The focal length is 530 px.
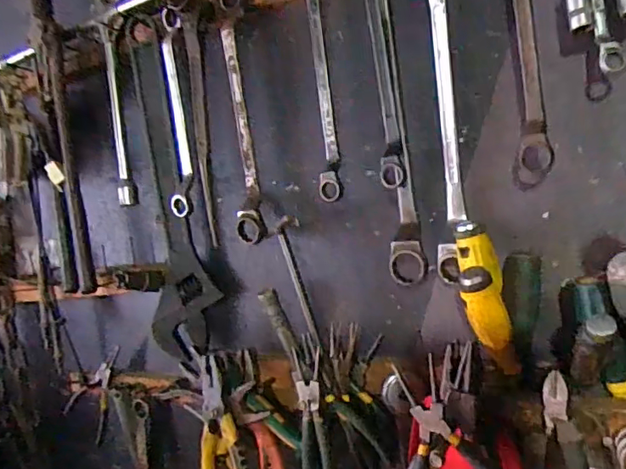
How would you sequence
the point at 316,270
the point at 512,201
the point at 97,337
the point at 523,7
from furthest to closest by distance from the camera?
the point at 97,337 → the point at 316,270 → the point at 512,201 → the point at 523,7

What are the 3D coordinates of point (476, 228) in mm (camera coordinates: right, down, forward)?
(148, -5, 472)

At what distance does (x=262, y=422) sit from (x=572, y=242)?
0.378 metres

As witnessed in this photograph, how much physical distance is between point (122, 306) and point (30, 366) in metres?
0.265

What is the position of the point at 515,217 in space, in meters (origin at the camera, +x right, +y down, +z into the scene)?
(0.199, -0.016, 0.517)

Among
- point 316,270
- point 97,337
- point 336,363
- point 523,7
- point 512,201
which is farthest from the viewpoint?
point 97,337

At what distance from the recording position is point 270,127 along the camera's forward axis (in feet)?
2.124

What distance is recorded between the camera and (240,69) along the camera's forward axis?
0.616m

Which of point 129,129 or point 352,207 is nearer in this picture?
point 352,207

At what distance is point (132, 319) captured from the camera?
801mm

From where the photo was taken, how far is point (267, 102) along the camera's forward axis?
0.642 metres

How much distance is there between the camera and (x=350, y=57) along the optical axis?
0.584m

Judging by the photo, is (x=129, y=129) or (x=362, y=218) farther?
(x=129, y=129)

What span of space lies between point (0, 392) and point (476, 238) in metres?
0.853

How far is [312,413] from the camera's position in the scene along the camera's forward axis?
1.727 feet

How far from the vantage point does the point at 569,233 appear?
0.498 metres

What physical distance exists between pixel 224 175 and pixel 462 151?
0.310 m

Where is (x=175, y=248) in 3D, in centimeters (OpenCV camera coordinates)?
(-17.8, 2.0, 69.1)

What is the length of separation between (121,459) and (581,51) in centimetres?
82.8

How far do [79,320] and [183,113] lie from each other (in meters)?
0.404

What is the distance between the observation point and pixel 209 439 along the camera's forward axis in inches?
23.76

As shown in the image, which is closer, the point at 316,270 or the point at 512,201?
the point at 512,201

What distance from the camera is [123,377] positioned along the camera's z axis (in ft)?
2.585
